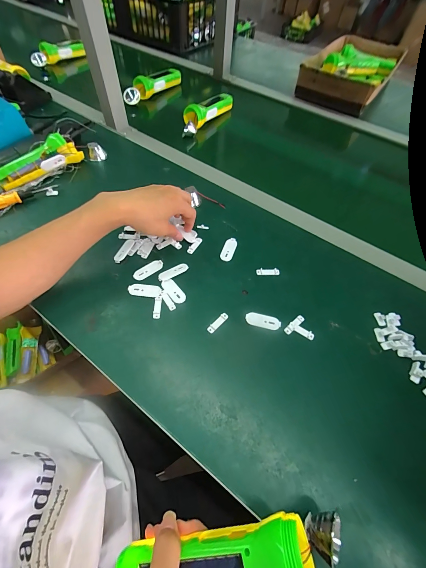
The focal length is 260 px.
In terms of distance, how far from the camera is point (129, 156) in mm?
603

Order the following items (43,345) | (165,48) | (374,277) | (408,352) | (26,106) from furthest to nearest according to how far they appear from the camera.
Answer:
(165,48), (43,345), (26,106), (374,277), (408,352)

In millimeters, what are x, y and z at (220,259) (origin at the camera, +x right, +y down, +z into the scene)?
(13, -42, 437)

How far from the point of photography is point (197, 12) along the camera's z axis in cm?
99.9

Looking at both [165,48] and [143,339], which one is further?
[165,48]

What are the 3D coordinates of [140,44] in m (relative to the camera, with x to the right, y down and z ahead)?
(-0.308, -1.013, 1.095)

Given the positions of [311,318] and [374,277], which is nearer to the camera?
[311,318]

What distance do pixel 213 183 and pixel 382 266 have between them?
360mm

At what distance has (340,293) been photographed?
408mm

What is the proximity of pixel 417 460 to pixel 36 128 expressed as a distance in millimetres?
885

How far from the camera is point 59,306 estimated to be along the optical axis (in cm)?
38.0

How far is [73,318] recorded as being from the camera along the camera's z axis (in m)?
0.371

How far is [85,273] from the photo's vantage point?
0.417 metres

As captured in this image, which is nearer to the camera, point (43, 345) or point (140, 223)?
point (140, 223)

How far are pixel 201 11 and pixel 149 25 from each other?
22.8cm

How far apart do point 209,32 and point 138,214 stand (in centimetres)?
119.7

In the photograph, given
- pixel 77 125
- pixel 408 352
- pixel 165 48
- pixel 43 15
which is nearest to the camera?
pixel 408 352

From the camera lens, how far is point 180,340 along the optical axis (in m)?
0.364

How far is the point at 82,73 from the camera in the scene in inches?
37.29

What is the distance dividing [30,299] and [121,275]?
12.3 cm

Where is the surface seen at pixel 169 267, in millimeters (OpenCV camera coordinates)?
(-71, -26, 420)

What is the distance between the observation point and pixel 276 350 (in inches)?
14.26

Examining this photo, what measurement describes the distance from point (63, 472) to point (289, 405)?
262 mm
